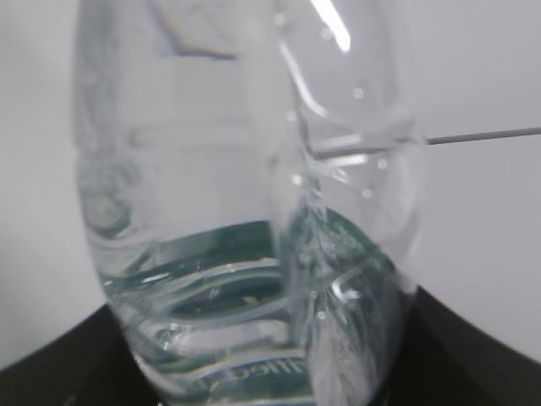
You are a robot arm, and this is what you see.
[request] What's the depth of the spot at pixel [13, 120] in this frame in meters?
[reply] That's 0.237m.
[request] Roughly how much farther back than the spot at pixel [12, 323] is the spot at pixel [471, 110] in meters?
[reply] Roughly 0.075m.
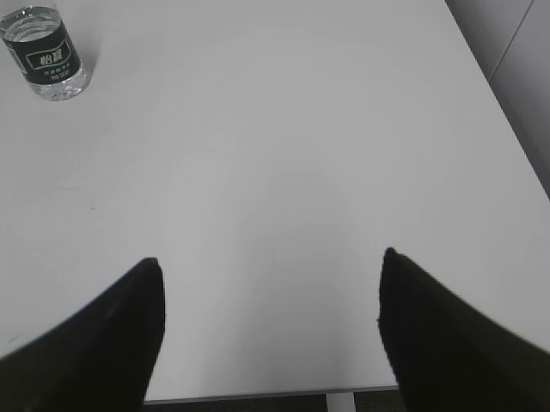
[request] What's the depth of the bottle @ [45, 53] in this frame in meters?
[reply] That's 0.428m.
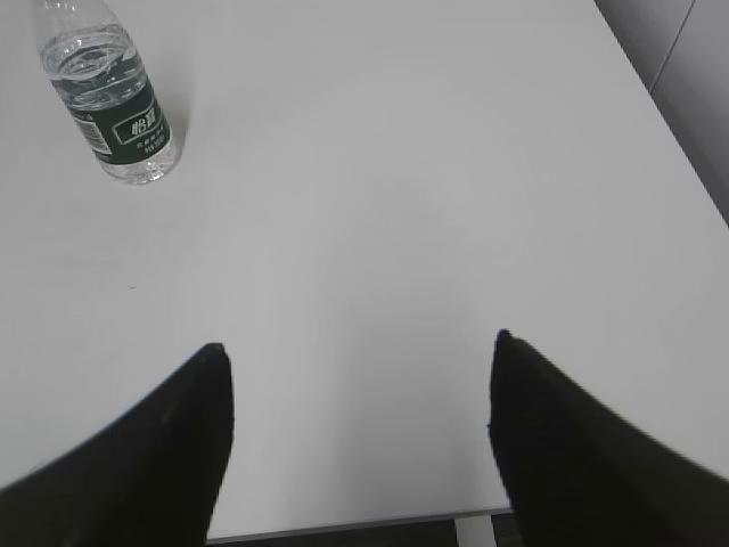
[request] What's the depth of the bottle @ [111, 103] in this frame in meters?
[reply] That's 0.381m.
